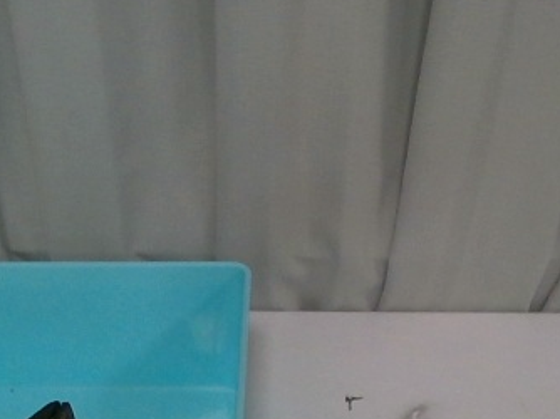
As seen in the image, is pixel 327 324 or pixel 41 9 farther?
pixel 327 324

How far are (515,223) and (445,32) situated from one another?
0.170 m

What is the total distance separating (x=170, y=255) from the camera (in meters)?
0.528

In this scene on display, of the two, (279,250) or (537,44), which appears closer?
(537,44)

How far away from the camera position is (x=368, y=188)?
0.495 meters

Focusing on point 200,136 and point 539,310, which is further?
point 539,310

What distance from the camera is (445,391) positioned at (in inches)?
19.16

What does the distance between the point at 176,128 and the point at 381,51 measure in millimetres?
148

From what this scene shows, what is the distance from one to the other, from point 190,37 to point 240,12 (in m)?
0.041

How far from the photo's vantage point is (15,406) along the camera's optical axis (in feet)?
1.503

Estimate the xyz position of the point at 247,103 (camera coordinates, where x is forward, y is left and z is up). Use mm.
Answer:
(453, 22, 70)

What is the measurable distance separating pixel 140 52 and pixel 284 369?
250 millimetres

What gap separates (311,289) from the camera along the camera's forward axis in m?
0.555

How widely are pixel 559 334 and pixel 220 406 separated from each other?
293 mm

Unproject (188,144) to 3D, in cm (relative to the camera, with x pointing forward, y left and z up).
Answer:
(48.1, 6.5, 4.5)

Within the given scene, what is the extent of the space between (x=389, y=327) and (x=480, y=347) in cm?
7.4

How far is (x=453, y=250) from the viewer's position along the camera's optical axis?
0.534 meters

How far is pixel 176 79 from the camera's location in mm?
457

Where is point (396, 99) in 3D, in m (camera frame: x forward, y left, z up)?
(0.468, -0.080, 0.075)

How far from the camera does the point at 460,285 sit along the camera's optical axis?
0.560 m

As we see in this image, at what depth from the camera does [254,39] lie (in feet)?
1.416
